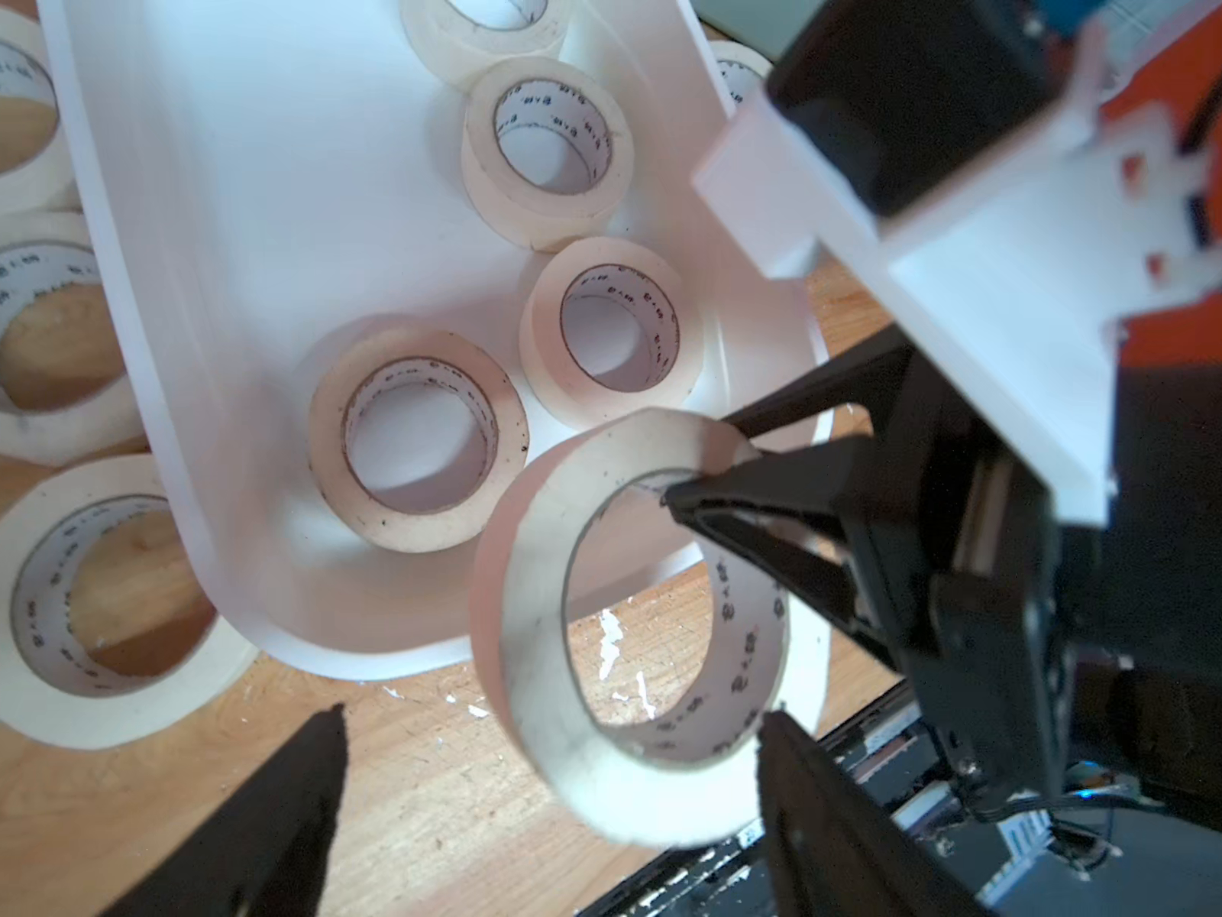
For a two-finger grasp, how wide is the art tape roll near (532, 93)? No need to be exact. -> 11 cm
How far away from the viewer does the art tape roll near (532, 93) sit? No need to be exact. -> 34 cm
